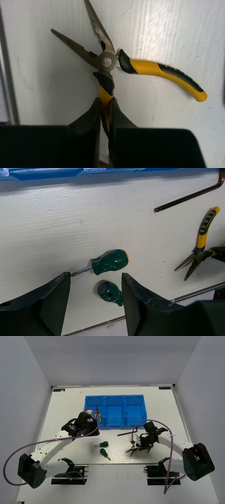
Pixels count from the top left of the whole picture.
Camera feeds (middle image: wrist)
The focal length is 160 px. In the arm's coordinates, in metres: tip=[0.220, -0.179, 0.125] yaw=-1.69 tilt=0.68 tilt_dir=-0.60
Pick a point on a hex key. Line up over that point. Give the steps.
Hex key: at (192, 194)
Where the gripper would land: (73, 249)
Gap right in the picture ≈ 0.224 m
Gap up in the picture ≈ 0.088 m
Picture right, in the arm's axes = (cos(yaw), sin(yaw)) = (cos(-1.69), sin(-1.69)) = (-0.119, -0.993)
Picture up, in the arm's axes = (-sin(yaw), cos(yaw)) = (0.993, -0.119)
Move = gap right × picture right + gap up × picture up = 0.224 × (-0.119, -0.993) + 0.088 × (0.993, -0.119) = (0.061, -0.233) m
Goal = tip + move = (0.220, -0.179) + (0.061, -0.233) = (0.281, -0.412) m
Distance to move = √(0.061² + (-0.233)²) = 0.241 m
Lined up before the move (within 0.02 m)? 0.241 ≥ 0.02, so no
